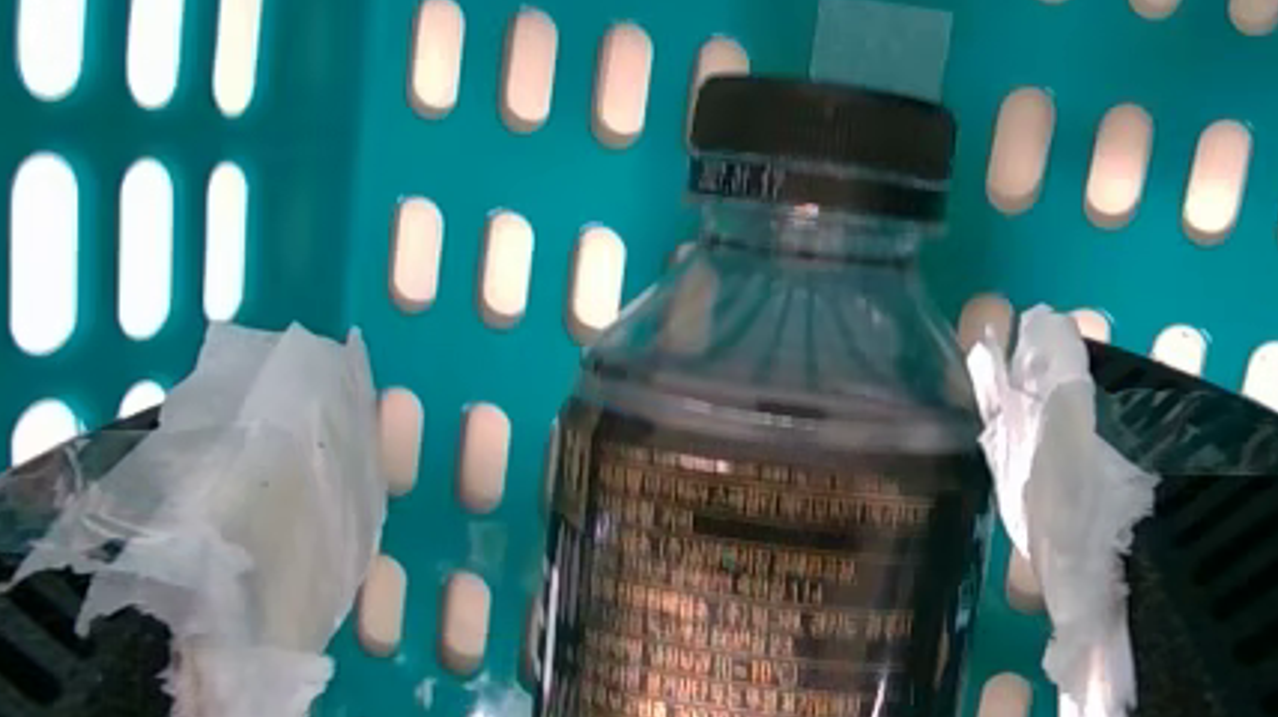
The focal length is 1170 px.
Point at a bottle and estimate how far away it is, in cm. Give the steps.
Location: (765, 536)
Opposite edges: (547, 583), (972, 617)
Size in pixels = sqrt((972 - 547)^2 + (617 - 583)^2) = 426 px
Physical size: about 6.1 cm
Depth = focal length * physical size / size in pixels = 1170 * 6.1 / 426 = 16.8 cm
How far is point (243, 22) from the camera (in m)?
0.19
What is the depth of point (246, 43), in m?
0.19
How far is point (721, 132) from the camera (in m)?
0.16
